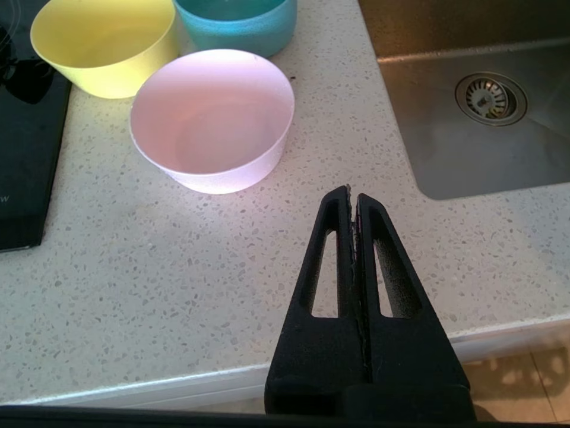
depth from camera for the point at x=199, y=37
It's roughly 13.3 in from the lens.

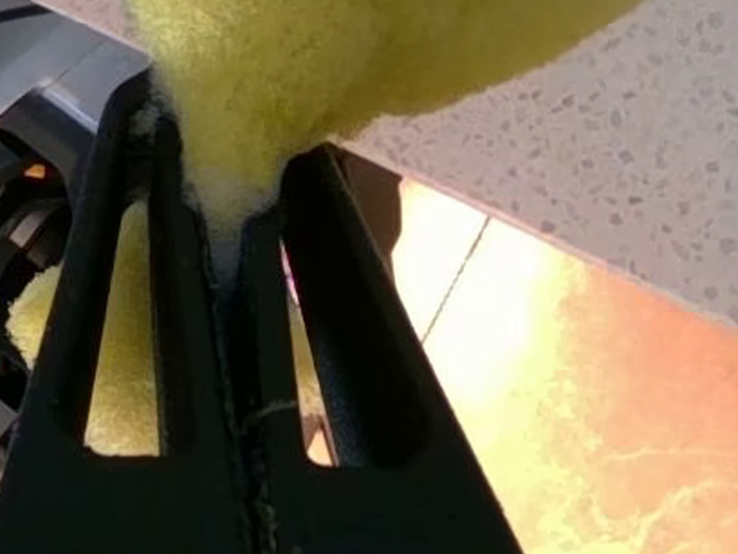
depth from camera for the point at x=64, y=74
It's roughly 38.6 in from the lens.

